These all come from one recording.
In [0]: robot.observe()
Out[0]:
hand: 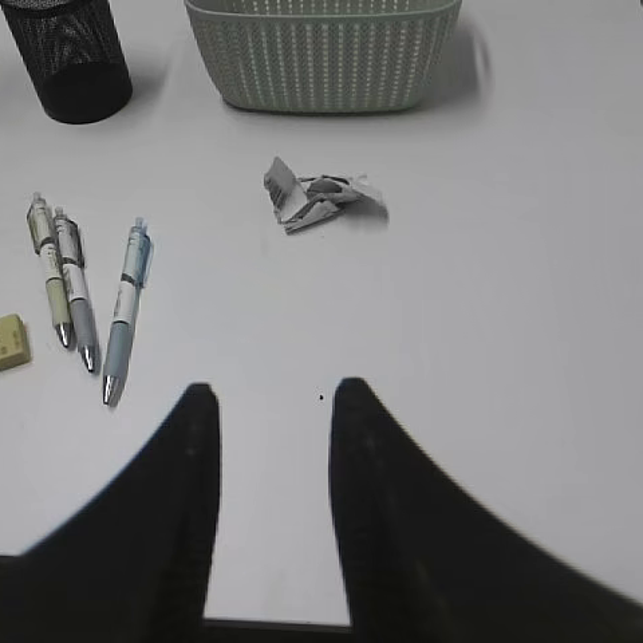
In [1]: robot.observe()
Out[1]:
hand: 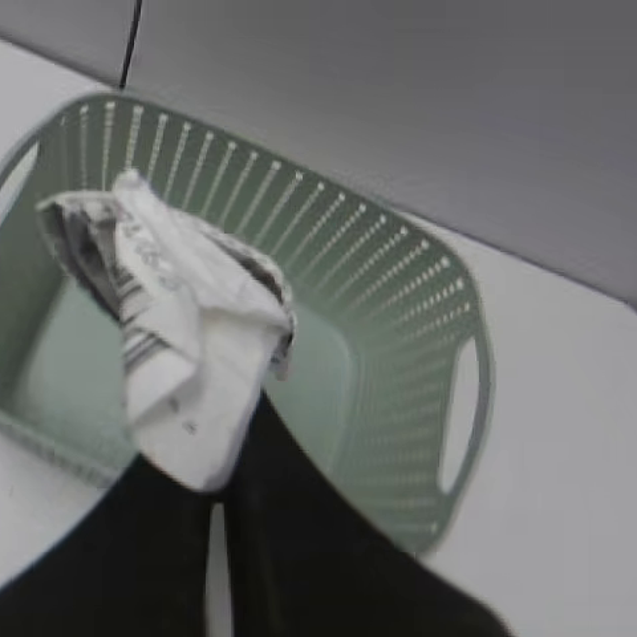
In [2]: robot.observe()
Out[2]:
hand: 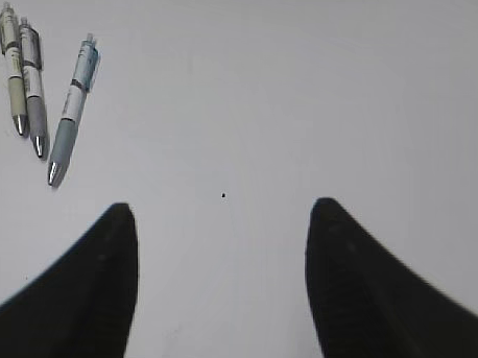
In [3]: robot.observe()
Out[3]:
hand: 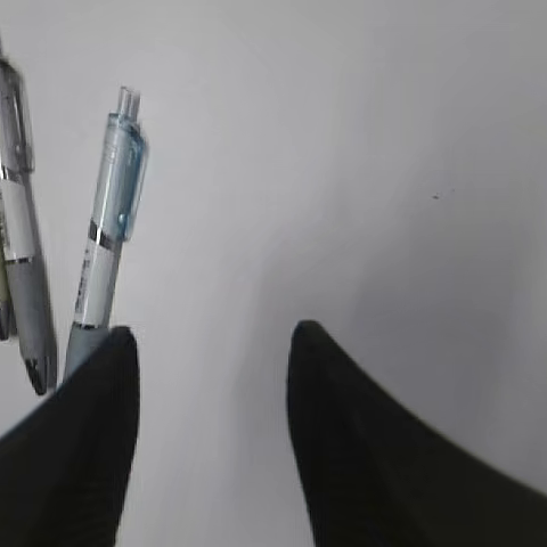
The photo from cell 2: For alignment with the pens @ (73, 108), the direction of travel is left.
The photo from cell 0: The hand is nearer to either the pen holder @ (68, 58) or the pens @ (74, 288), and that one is the pens.
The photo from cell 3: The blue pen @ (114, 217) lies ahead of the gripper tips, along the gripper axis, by 10.1 centimeters.
